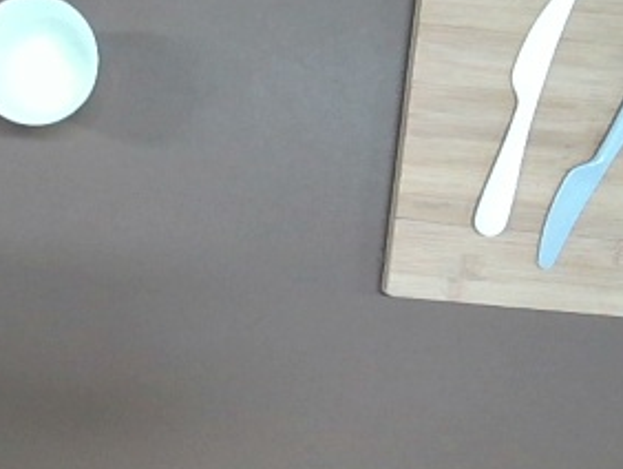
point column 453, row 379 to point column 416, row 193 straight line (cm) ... 14.0
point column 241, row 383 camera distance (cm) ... 61.9
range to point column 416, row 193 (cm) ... 61.6
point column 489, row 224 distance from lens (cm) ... 62.4
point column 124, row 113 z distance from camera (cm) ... 59.0
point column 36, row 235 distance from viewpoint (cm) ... 58.9
